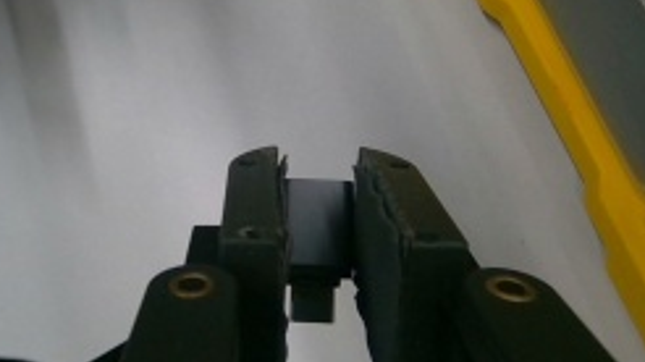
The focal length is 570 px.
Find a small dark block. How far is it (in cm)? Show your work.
Position in the image: (315, 232)
Edge pixels: (319, 179), (319, 321)
Apparent span = 321 − 179 = 142 px
Physical span ≈ 2.3 cm
Distance from the camera = focal length × physical span ÷ apparent span = 570 × 2.3 ÷ 142 = 9.2 cm
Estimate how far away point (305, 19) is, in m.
0.270
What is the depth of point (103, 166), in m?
0.256
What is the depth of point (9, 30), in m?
0.282
